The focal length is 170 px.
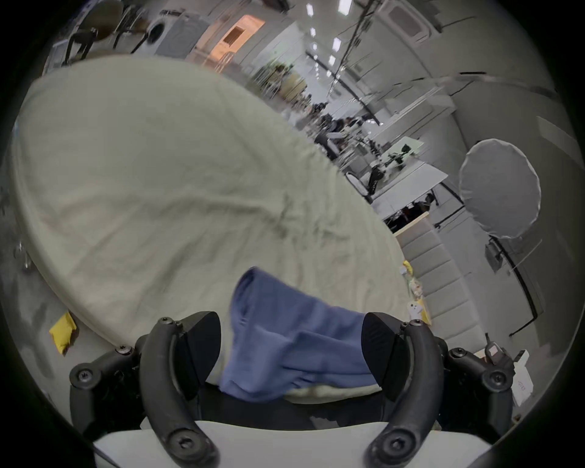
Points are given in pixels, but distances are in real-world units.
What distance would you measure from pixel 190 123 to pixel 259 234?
26.8cm

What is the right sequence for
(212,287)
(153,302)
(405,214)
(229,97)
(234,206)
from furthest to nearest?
(405,214) > (229,97) > (234,206) > (212,287) > (153,302)

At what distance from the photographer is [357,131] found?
3.381 metres

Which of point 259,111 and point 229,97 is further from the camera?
point 259,111

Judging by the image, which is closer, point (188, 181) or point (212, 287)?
point (212, 287)

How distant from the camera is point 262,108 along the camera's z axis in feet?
2.263

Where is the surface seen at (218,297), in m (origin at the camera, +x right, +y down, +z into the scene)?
(-0.071, 0.060, 0.149)

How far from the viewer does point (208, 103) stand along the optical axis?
1.166ft

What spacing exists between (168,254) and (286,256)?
0.158m

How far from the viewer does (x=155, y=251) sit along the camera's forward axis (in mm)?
126

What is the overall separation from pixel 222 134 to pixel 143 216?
0.882 feet

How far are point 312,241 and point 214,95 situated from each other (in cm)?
56.5

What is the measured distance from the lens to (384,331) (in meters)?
0.074

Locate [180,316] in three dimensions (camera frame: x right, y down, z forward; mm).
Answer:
(-94, 68, 116)

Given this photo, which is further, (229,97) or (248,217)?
(229,97)

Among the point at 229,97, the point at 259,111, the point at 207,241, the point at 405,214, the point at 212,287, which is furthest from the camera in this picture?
the point at 405,214

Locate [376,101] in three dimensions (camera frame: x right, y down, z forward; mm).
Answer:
(3344, -5330, 5068)

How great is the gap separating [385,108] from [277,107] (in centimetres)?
457.4

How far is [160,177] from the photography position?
6.49 inches

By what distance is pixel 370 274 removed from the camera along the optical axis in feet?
1.545

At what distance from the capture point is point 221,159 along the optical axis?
26.6cm

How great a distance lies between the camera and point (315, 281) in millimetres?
270

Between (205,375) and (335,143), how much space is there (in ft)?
14.815
